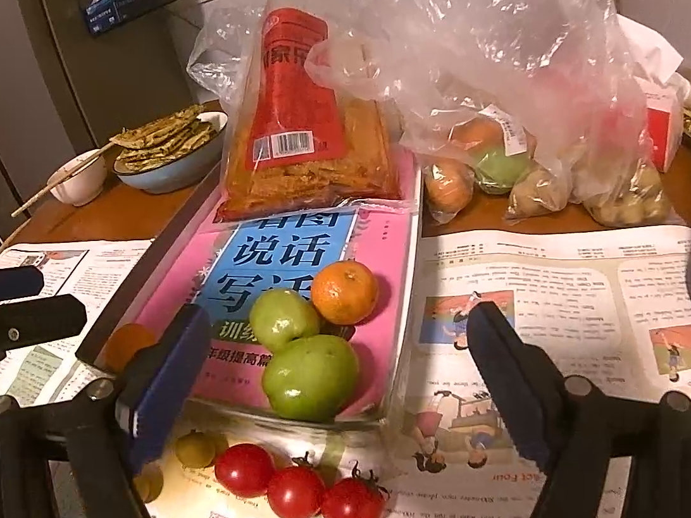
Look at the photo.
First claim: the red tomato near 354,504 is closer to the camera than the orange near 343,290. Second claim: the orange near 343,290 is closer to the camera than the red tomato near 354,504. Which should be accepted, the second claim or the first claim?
the first claim
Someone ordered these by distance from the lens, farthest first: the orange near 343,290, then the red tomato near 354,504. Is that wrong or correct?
correct
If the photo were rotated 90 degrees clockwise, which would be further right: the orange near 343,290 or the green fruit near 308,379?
the orange
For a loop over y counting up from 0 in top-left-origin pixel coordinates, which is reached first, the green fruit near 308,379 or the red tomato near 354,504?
the green fruit
